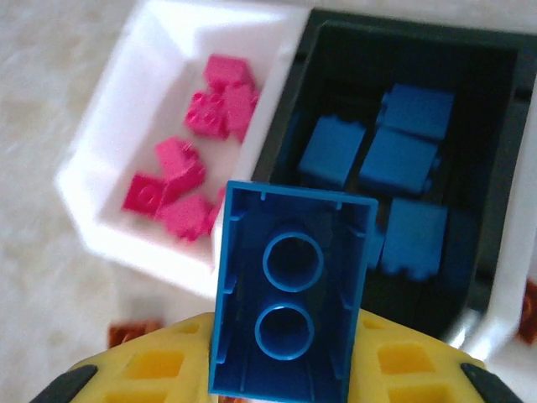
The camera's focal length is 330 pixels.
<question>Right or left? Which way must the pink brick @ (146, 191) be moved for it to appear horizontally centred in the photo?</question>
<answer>Right</answer>
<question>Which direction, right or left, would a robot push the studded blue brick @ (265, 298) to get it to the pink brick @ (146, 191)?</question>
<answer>Left</answer>
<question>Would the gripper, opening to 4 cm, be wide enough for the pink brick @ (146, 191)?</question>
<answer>Yes</answer>
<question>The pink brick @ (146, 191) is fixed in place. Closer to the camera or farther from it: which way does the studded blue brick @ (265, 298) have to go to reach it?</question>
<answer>Farther</answer>
